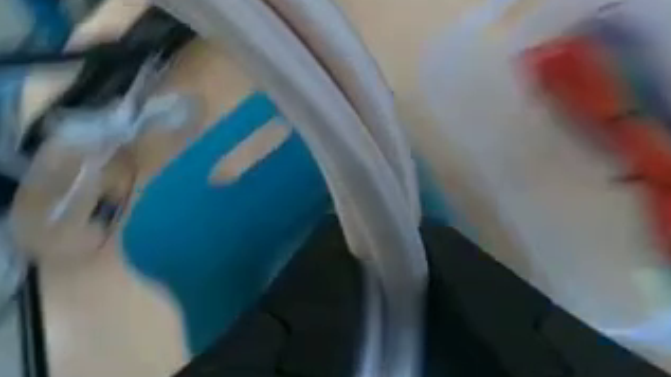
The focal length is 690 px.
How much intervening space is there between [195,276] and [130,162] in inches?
8.96

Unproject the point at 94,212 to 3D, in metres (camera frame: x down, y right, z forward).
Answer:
(0.021, -0.219, 0.622)

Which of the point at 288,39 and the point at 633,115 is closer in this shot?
the point at 288,39

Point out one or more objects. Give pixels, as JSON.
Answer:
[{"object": "coiled white USB cable", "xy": [282, 49]}]

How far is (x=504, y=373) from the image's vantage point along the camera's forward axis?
66mm

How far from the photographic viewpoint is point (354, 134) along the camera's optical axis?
85mm

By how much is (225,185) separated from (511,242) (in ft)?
0.570

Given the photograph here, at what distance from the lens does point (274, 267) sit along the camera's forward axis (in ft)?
1.611

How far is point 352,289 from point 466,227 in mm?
353

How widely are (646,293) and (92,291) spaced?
1.488 feet

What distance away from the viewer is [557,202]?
39.6cm

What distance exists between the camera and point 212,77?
635mm

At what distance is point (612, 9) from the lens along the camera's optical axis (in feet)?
1.312

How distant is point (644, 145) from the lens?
1.080 feet

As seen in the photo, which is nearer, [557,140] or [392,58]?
[557,140]

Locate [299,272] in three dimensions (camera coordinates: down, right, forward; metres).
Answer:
(0.010, -0.004, 0.084)

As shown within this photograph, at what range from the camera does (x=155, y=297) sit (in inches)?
21.99

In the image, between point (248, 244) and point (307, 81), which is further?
point (248, 244)
